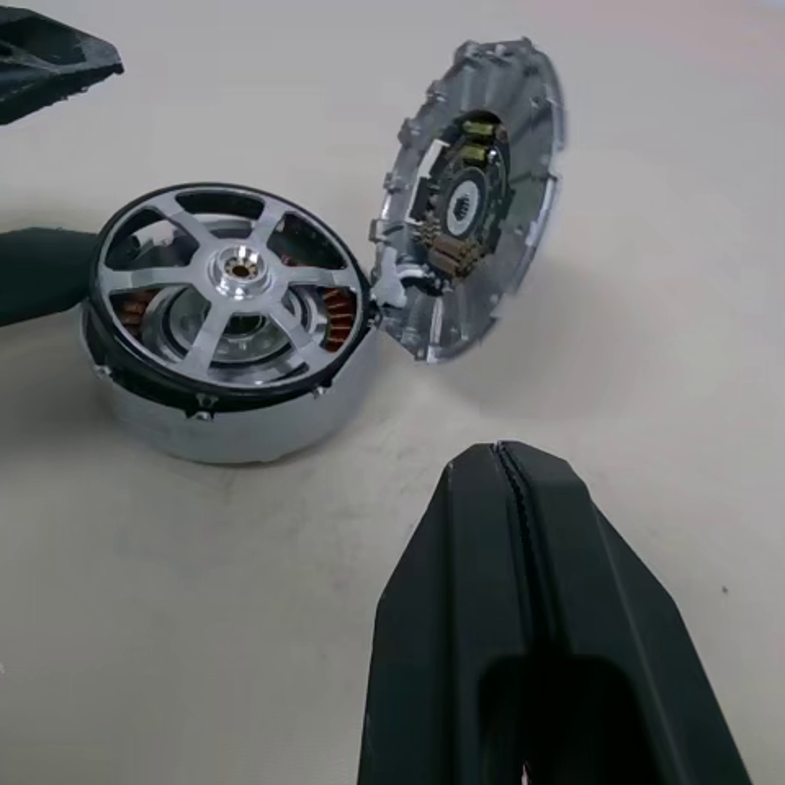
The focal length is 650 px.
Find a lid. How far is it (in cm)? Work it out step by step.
Location: (471, 180)
Opposite edges: (416, 356), (517, 42)
Size in pixels = sqrt((517 - 416)^2 + (356 - 42)^2) = 330 px
Real size ≈ 9.0 cm
Distance = focal length * real size / size in pixels = 650 * 9.0 / 330 = 17.7 cm
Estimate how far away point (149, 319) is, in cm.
18.8
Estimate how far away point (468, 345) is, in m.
0.174
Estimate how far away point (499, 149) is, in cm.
17.9
